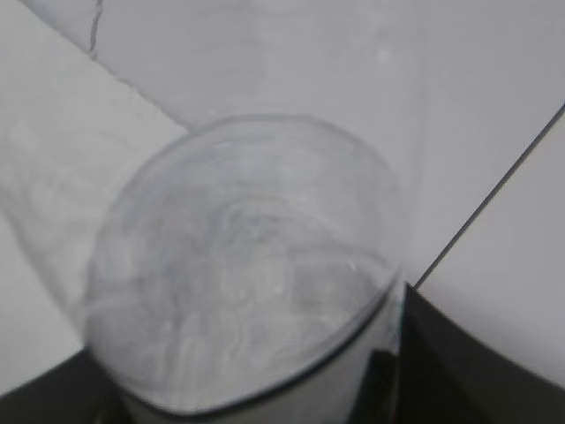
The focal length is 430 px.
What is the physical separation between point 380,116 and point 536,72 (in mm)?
101

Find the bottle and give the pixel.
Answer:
[248, 266]

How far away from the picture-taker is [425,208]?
0.342 meters

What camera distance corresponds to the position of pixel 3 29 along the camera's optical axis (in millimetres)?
450

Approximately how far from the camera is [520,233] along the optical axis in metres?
0.318

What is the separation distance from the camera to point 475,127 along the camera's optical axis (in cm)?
30.7

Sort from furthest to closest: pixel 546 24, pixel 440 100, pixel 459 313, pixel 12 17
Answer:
1. pixel 12 17
2. pixel 459 313
3. pixel 440 100
4. pixel 546 24

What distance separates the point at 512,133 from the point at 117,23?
36.7 cm

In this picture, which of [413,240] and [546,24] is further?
[413,240]

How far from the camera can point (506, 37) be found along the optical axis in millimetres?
281

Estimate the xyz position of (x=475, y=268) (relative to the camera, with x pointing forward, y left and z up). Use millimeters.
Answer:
(343, -150, -58)

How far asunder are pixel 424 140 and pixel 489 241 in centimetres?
9.1

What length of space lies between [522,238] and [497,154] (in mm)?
66

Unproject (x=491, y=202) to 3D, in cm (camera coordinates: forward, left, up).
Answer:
(31.9, -15.1, -0.5)

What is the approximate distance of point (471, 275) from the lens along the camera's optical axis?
34.6cm

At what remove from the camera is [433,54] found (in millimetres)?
304

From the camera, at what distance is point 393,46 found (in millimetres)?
308

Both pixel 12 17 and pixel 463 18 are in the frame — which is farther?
pixel 12 17
